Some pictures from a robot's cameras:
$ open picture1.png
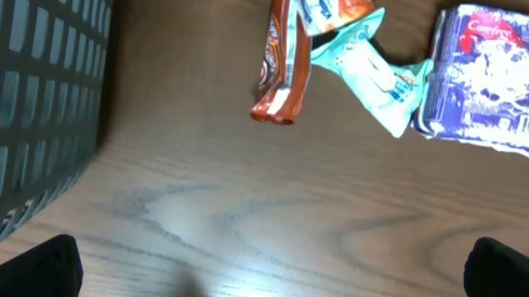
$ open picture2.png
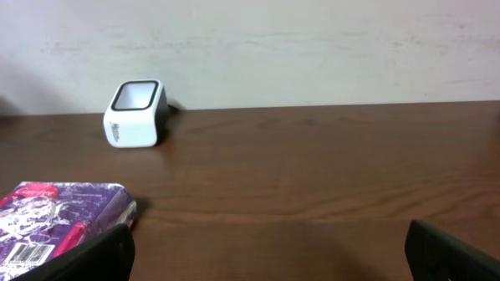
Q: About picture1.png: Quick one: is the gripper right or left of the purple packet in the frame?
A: left
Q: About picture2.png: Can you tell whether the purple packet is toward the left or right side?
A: left
